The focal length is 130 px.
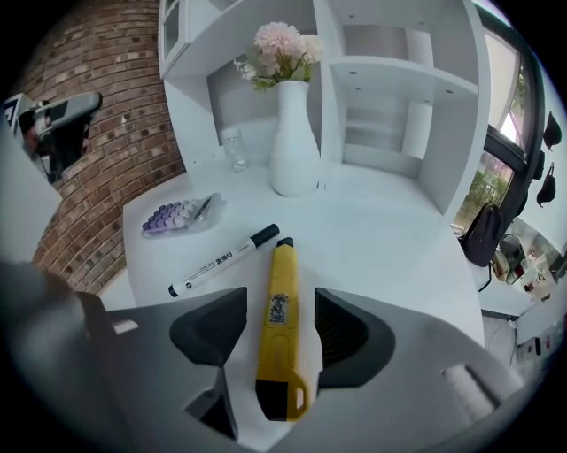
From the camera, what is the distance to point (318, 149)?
0.24 metres

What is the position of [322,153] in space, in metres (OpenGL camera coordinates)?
(0.079, 0.139, -0.240)

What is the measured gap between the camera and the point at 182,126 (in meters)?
0.48

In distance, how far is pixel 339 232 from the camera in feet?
0.57

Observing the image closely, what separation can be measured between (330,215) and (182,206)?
0.26 m

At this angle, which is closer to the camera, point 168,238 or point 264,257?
point 264,257

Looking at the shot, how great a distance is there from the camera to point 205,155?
645 millimetres

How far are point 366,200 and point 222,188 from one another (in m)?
0.34

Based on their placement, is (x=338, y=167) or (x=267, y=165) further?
(x=267, y=165)

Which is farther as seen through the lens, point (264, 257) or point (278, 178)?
point (278, 178)

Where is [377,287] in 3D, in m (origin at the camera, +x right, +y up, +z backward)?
(0.094, -0.064, -0.108)

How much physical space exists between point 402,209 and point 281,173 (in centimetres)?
23.9

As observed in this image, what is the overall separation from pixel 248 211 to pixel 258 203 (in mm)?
26

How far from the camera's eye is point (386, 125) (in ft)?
1.12

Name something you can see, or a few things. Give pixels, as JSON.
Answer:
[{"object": "yellow knife", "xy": [282, 284]}]

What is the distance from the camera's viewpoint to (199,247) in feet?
0.56

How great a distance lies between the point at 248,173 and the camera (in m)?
0.41

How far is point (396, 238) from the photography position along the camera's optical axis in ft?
0.50
